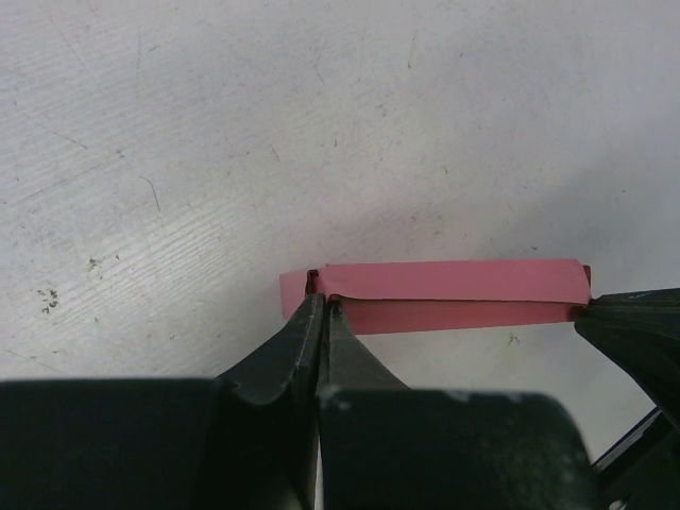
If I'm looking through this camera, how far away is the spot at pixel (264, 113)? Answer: 233 millimetres.
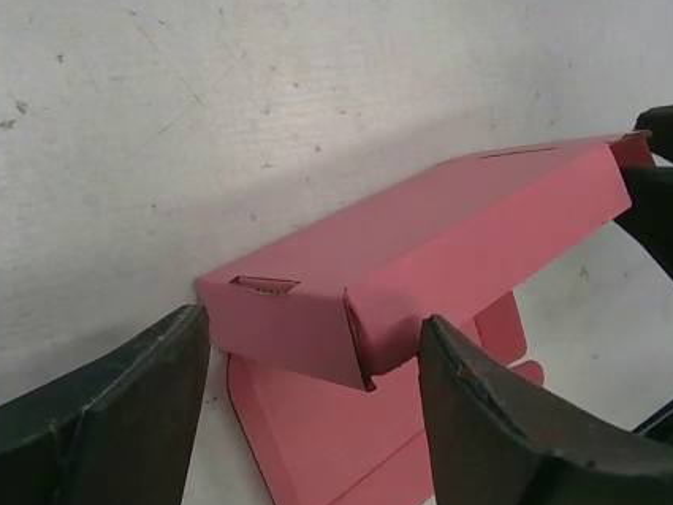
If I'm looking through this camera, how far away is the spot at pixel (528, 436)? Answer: 75 millimetres.
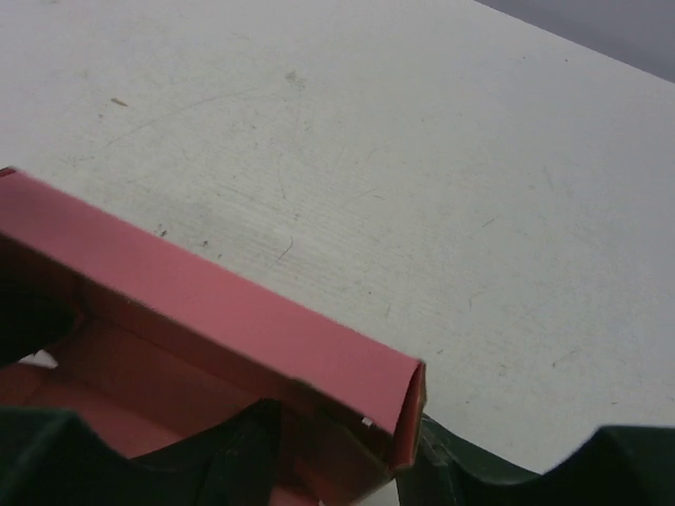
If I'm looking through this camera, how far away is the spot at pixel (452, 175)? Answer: 296 millimetres.
